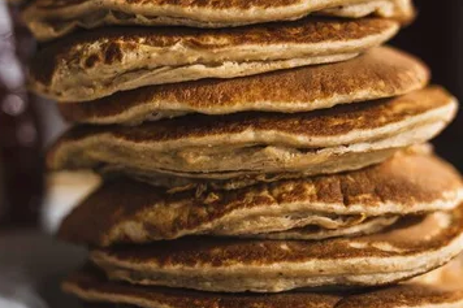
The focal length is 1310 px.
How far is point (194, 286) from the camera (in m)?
0.36
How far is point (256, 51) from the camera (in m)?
0.36
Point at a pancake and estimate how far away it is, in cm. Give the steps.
Position in the image: (255, 141)
Edge pixels: (48, 164), (454, 113)
Span in the image = √((454 - 48)² + (164 - 113)²) = 409 px
True span ≈ 11.3 cm
Depth = focal length × true span / span in the image = 1310 × 11.3 / 409 = 36.2 cm
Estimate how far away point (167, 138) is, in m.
0.36
